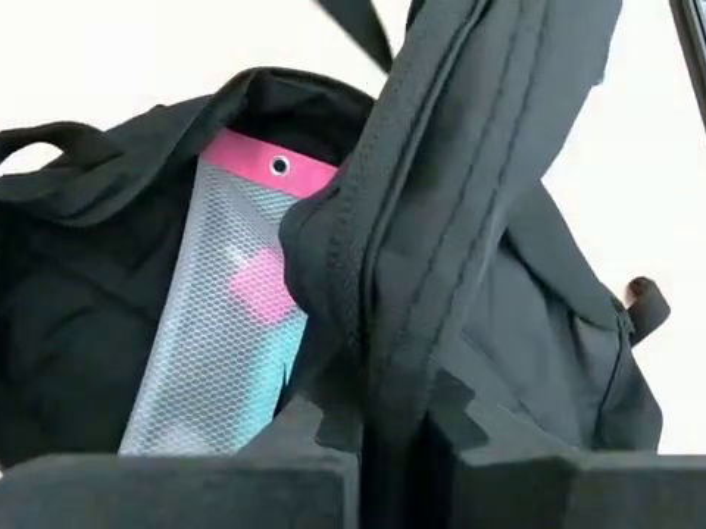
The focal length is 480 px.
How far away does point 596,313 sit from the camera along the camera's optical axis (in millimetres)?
402

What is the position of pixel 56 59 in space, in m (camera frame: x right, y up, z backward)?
(-0.215, 0.149, -0.332)

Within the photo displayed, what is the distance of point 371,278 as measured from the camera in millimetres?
88

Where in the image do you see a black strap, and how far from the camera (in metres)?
(461, 191), 0.090 metres

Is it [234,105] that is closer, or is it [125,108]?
[234,105]

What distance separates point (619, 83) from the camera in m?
0.549

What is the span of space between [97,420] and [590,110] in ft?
1.766

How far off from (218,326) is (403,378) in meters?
0.237

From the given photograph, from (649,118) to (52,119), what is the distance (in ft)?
1.946

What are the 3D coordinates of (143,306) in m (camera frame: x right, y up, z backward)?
(-0.136, -0.027, -0.301)

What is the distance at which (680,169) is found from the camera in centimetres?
55.2

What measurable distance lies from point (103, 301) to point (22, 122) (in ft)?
0.463

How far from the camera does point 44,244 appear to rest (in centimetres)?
28.3

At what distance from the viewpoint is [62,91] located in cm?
32.8

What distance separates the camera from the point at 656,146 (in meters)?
0.546

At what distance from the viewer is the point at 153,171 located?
0.942 ft

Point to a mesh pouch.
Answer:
(236, 318)

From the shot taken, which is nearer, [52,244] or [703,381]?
[52,244]

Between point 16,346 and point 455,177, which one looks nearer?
point 455,177
